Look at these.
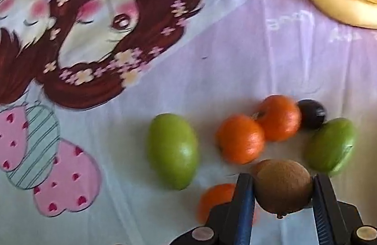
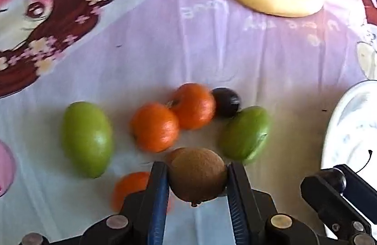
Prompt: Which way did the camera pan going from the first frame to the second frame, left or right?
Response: right

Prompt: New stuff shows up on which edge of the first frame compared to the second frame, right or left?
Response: left

